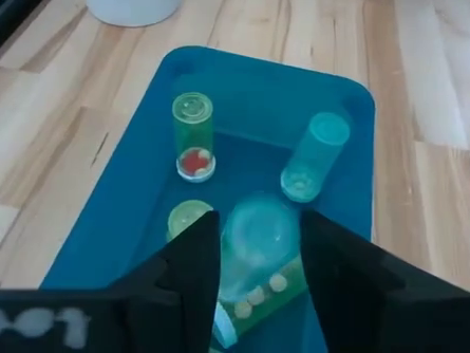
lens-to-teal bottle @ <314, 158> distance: 19.6 centimetres
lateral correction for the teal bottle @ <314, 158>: right 3.6 centimetres
